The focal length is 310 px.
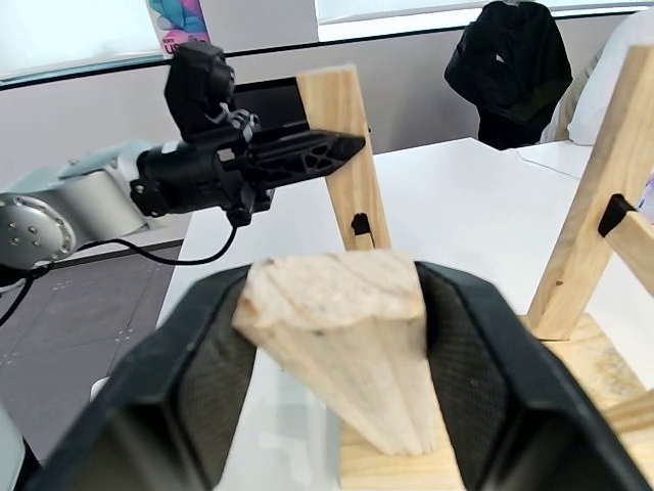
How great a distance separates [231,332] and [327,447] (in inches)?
8.38

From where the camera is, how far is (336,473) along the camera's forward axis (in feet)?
0.744

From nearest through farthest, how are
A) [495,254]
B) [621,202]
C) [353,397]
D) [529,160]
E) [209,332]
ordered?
[209,332]
[353,397]
[621,202]
[495,254]
[529,160]

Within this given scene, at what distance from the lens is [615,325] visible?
310mm

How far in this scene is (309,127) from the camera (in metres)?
0.200

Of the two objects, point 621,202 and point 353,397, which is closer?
point 353,397

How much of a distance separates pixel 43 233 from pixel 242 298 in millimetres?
226

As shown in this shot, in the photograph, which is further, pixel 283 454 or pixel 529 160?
pixel 529 160

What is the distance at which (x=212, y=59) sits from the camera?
0.564 feet

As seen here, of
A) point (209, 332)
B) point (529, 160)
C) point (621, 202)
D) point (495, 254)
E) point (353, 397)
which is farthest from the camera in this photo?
point (529, 160)

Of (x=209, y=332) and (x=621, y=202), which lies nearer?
(x=209, y=332)

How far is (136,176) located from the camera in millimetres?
208

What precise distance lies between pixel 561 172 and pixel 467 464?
0.731 metres

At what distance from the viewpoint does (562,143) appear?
2.464 feet

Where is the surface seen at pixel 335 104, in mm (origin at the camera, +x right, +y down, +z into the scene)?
(2, -96, 193)

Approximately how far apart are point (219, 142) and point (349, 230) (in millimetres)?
109

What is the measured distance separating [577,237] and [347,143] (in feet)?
0.515

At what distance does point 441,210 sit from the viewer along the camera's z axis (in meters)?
0.531

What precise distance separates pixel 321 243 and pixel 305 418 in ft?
0.885

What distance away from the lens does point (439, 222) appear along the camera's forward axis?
0.501 metres

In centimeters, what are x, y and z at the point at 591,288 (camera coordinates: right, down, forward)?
(18.6, 2.1, 22.3)

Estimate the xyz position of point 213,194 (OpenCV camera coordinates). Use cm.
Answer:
(-8.1, -4.4, 21.1)

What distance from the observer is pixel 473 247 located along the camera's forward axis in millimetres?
439
